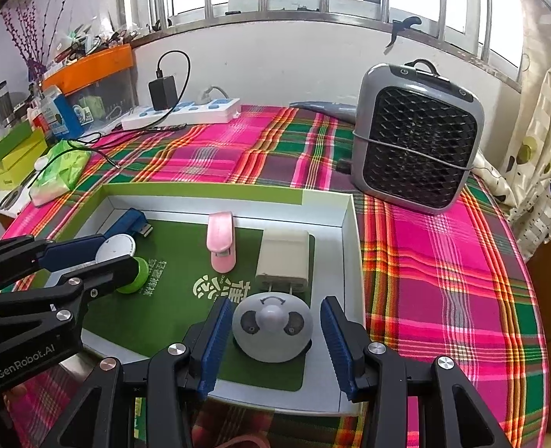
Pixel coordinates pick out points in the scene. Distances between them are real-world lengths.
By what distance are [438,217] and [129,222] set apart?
11.86 inches

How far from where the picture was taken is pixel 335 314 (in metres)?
0.097

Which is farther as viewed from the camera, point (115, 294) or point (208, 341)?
point (115, 294)

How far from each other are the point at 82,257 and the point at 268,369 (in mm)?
146

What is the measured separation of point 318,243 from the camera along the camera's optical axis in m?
0.183

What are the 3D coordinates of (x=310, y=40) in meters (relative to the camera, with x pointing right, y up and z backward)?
(0.079, 0.418, -0.424)

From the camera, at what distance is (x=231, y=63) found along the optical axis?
494 millimetres

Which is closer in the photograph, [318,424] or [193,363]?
[193,363]

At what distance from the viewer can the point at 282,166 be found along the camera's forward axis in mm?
259

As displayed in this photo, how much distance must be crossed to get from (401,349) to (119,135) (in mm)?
562

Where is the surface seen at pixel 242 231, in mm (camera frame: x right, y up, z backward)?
(-26, -6, -192)

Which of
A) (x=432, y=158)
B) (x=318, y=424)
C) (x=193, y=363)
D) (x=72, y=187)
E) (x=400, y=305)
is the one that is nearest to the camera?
(x=193, y=363)

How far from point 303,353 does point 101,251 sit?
15.3 centimetres

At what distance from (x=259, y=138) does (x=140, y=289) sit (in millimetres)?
256

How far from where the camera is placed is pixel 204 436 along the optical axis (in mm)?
87

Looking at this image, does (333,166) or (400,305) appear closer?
(400,305)

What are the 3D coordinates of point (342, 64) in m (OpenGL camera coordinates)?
(0.153, 0.369, -0.446)

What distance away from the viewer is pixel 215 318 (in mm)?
95

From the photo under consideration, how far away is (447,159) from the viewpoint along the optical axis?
6.35 inches

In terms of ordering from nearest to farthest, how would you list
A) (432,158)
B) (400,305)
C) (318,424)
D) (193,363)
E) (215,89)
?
(193,363), (318,424), (400,305), (432,158), (215,89)

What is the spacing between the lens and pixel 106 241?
144mm

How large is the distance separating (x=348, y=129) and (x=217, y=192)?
27.0cm

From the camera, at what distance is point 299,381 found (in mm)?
112
